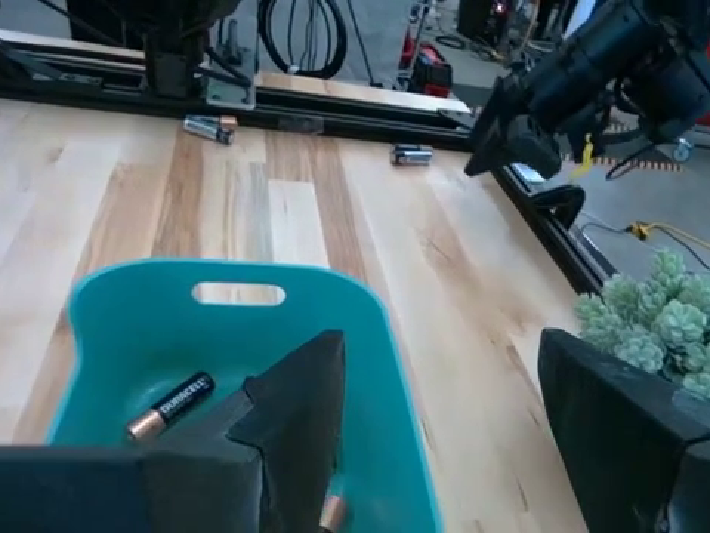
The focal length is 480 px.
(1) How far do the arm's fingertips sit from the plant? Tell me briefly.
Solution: About 16.2 centimeters from the plant.
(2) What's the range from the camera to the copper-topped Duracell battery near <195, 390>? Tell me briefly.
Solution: Maybe 25.7 centimeters.
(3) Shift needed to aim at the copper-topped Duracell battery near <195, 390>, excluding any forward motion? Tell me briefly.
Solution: 11.8 centimeters left and 9.6 centimeters down.
